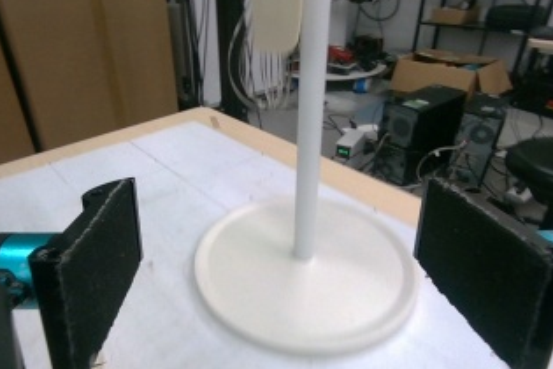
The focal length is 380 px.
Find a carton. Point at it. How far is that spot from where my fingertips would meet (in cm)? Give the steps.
Where the fingertips would meet: pixel (269, 207), depth ≈ 11.2 cm
Carton: pixel (469, 72), depth ≈ 220.9 cm
Ahead = object depth - fingertip depth = 220.9 - 11.2 = 209.7 cm
Right of the fingertips ≈ 133.4 cm
Down from the fingertips ≈ -66.2 cm
Straight-line distance = sqrt(ahead^2 + right^2 + down^2) = sqrt(209.7^2 + 133.4^2 + (-66.2)^2) = 257.2 cm
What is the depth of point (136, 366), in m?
0.28
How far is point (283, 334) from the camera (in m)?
0.29
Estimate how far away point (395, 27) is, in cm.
314.0
